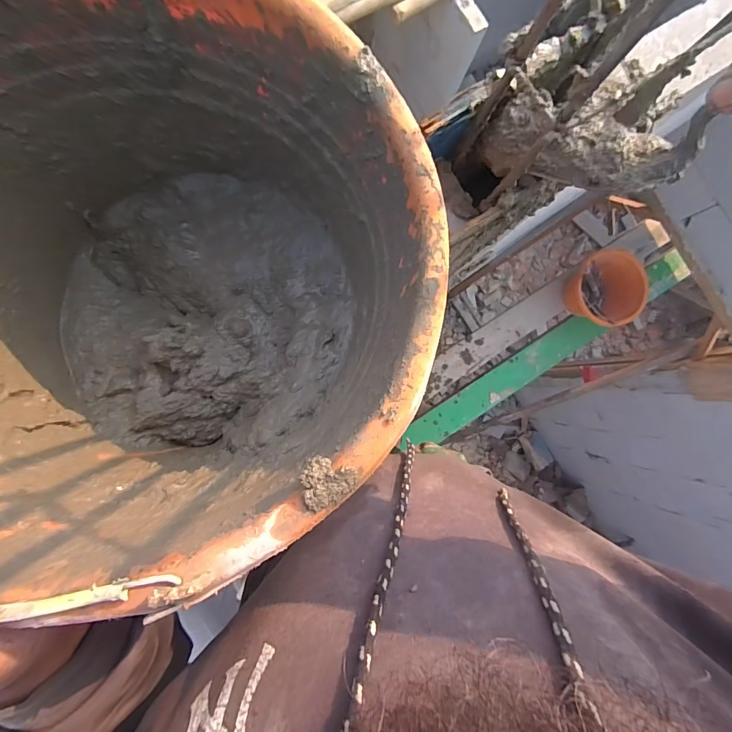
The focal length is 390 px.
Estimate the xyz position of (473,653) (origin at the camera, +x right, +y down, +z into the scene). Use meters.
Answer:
(0.052, 0.140, 0.191)

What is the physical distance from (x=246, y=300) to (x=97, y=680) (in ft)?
0.818

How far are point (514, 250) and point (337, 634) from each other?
234.6 cm

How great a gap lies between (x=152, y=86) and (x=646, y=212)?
1.845m

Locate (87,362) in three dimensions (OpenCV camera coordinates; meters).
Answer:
(-0.208, -0.003, 0.295)

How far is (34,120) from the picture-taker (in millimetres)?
216

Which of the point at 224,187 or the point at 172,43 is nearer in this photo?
the point at 172,43

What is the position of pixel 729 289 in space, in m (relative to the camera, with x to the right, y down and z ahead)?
(1.340, -0.281, 1.457)

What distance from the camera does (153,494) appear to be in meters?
0.216

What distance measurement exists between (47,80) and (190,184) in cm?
9.6

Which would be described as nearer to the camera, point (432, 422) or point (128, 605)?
point (128, 605)

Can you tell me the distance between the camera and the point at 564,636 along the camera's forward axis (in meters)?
0.191

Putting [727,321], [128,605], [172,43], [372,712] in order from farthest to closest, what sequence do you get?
[727,321], [172,43], [372,712], [128,605]

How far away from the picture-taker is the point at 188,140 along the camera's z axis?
257mm

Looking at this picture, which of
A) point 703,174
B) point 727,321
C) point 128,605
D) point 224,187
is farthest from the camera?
point 727,321

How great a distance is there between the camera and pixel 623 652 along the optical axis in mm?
191

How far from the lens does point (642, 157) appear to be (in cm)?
28.6

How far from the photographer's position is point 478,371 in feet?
4.915

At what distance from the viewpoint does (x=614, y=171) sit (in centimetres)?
28.6

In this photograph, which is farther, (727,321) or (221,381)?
(727,321)

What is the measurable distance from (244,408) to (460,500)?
7.67 inches

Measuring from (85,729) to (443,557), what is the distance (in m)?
0.238

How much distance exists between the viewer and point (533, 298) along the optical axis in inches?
58.44
